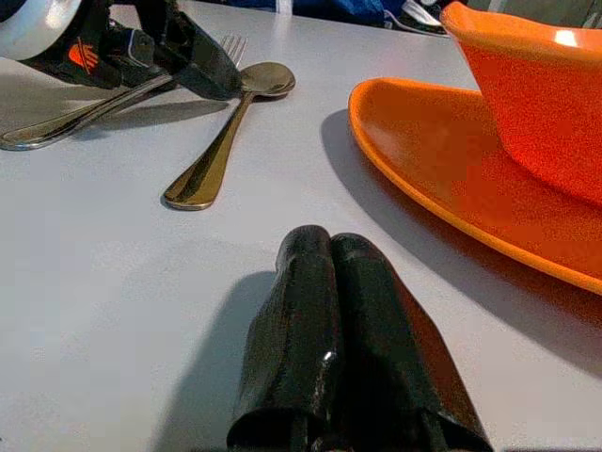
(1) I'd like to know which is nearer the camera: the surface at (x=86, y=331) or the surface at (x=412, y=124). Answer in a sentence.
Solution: The nearer to the camera, of the surface at (x=86, y=331) and the surface at (x=412, y=124), is the surface at (x=86, y=331).
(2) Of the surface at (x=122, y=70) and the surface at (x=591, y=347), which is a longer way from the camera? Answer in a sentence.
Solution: From the camera's viewpoint, the farther of the surface at (x=122, y=70) and the surface at (x=591, y=347) is the surface at (x=122, y=70).
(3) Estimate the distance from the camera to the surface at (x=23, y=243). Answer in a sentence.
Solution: The distance between the camera and the surface at (x=23, y=243) comes out to 11.1 cm.
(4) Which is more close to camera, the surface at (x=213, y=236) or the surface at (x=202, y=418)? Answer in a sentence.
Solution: In the depth comparison of the surface at (x=213, y=236) and the surface at (x=202, y=418), the closer one is the surface at (x=202, y=418).
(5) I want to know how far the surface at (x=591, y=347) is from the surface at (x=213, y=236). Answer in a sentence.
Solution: The surface at (x=591, y=347) and the surface at (x=213, y=236) are 11.1 cm apart.
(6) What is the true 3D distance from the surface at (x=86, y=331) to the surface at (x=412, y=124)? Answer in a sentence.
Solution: The actual distance between the surface at (x=86, y=331) and the surface at (x=412, y=124) is close to 17.7 cm.
